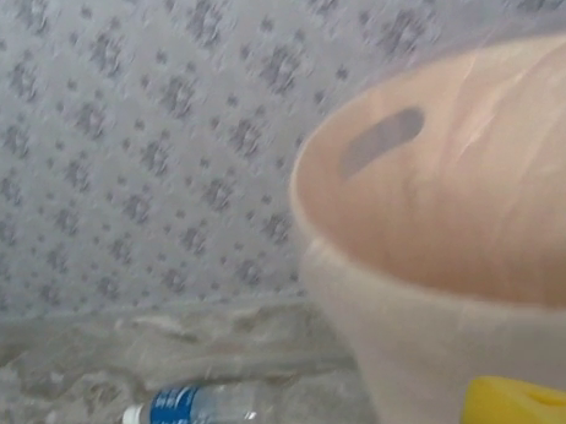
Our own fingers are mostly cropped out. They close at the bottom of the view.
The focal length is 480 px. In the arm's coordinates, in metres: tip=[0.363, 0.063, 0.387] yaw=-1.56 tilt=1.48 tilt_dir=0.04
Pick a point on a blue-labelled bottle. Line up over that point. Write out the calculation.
Blue-labelled bottle: at (190, 413)
Spot straight below the gripper: below the picture
Gap right in the picture ≈ -0.138 m
Gap up in the picture ≈ 0.249 m
Picture right, in the arm's axes = (cos(yaw), sin(yaw)) = (cos(-1.56), sin(-1.56)) = (0.011, -1.000)
Picture up, in the arm's axes = (-sin(yaw), cos(yaw)) = (1.000, 0.011)
Move = gap right × picture right + gap up × picture up = -0.138 × (0.011, -1.000) + 0.249 × (1.000, 0.011) = (0.247, 0.141) m
Target = tip + move = (0.363, 0.063) + (0.247, 0.141) = (0.610, 0.204) m
Distance to move = √(0.247² + 0.141²) = 0.284 m
Lined up already (within 0.02 m)? 0.284 ≥ 0.02, so no
